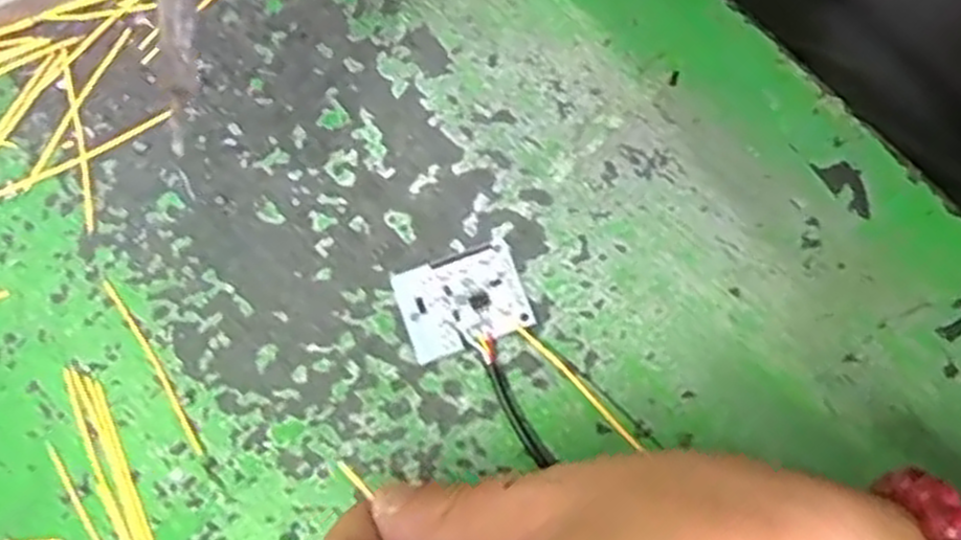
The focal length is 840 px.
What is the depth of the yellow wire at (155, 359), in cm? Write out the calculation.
Opposite edges: (107, 281), (204, 455)
Physical size ≈ 5.2 cm
Size in pixels = √((204 - 107)² + (455 - 281)²) = 199 px
Depth = focal length × physical size / size in pixels = 840 × 5.2 / 199 = 21.9 cm
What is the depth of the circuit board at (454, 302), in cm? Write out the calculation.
Opposite edges: (403, 321), (520, 280)
Physical size ≈ 3.3 cm
Size in pixels = √((520 - 403)² + (321 - 280)²) = 124 px
Depth = focal length × physical size / size in pixels = 840 × 3.3 / 124 = 22.4 cm
